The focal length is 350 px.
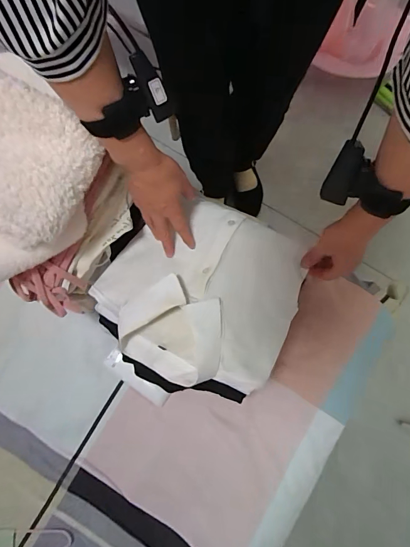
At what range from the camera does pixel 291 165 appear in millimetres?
1058

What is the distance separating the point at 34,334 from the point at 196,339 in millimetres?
369

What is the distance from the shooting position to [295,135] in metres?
1.055

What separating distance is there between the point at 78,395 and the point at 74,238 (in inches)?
12.97

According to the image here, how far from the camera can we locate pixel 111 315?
0.534 meters

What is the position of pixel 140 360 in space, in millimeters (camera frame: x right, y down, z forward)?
(-96, 131, 529)

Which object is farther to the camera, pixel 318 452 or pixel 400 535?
pixel 400 535

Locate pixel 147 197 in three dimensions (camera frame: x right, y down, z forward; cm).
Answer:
(-7.5, -9.9, 46.2)

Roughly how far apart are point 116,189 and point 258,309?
27.4cm

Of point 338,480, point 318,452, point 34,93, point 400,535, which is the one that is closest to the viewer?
point 34,93

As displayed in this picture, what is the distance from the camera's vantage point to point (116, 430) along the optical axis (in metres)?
0.629

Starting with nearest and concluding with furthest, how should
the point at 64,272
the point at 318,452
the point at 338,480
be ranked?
the point at 64,272 < the point at 318,452 < the point at 338,480

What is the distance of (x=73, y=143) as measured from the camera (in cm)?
40.9

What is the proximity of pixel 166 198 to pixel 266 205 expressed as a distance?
0.664 meters

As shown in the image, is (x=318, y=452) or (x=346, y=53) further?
(x=346, y=53)

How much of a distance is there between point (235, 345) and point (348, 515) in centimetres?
80.9

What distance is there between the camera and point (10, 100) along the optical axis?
403 millimetres

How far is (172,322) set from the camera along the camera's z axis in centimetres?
50.6

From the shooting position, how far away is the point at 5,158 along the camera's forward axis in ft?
1.342

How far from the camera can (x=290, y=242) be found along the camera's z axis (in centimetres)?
53.1

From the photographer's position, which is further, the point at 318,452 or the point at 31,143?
the point at 318,452

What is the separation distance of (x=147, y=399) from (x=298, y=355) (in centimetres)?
28.8

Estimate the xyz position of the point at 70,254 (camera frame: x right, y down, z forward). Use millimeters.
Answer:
(-188, -26, 495)
